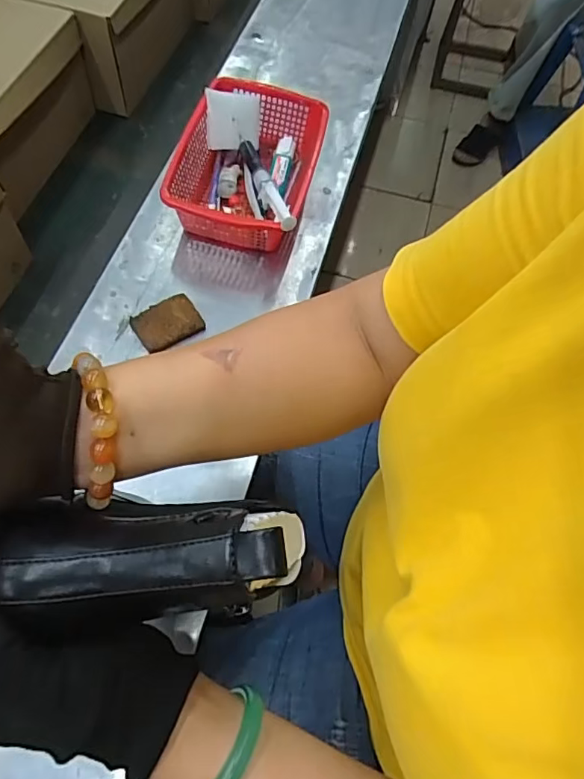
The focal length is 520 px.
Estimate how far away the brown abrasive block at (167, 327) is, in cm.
54.5
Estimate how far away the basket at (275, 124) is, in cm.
61.5
